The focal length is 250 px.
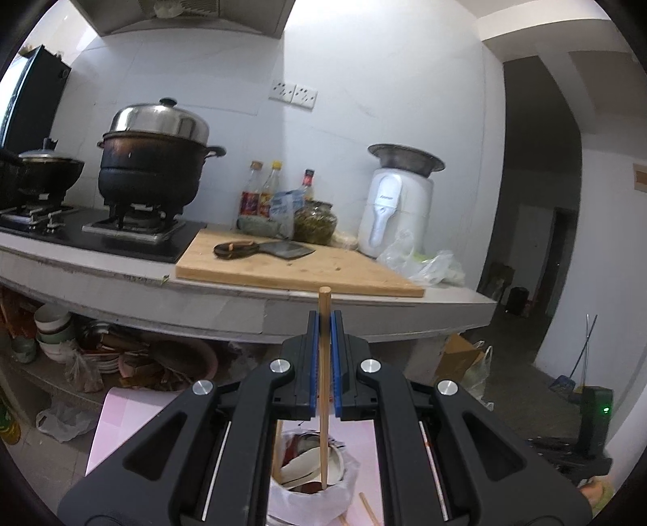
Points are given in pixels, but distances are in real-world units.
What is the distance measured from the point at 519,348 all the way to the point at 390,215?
2.786 metres

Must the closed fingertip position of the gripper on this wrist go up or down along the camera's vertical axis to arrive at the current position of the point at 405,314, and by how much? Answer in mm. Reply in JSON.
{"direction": "down", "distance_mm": 71}

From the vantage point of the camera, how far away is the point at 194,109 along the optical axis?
0.670m

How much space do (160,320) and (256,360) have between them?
14.67 inches

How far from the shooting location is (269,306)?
0.341 metres

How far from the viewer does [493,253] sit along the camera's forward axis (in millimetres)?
3941

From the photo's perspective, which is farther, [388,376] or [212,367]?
[212,367]

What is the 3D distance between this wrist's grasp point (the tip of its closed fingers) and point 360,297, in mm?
276

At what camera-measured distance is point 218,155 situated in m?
0.505

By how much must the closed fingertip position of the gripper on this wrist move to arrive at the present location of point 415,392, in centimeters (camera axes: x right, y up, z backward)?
(2.9, -0.9, 6.3)

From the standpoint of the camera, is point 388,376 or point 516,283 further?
point 516,283

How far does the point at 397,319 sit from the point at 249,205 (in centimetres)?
59.2

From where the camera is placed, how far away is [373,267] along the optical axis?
56.8 cm

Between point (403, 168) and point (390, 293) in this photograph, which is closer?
point (390, 293)

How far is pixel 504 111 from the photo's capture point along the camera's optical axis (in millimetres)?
1159

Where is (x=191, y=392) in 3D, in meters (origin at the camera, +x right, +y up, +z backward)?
(-0.041, -0.042, -0.060)

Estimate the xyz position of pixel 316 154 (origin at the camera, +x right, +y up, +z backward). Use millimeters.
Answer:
(-35, 378, -859)

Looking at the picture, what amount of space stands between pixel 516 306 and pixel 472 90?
12.734 ft

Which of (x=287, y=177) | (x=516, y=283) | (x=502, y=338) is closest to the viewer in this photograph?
(x=287, y=177)

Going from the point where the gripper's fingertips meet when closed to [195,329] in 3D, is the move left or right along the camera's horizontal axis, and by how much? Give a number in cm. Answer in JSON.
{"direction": "left", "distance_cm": 18.5}

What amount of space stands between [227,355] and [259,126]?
0.755 metres

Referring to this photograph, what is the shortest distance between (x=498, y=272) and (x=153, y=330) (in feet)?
16.040

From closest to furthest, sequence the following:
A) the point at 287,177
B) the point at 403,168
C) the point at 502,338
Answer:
1. the point at 403,168
2. the point at 287,177
3. the point at 502,338

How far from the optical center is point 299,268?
0.420m

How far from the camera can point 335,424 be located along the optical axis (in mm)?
451

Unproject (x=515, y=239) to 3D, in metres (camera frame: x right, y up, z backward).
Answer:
(3.553, 0.340, -3.650)

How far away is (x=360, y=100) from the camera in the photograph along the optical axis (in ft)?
2.818
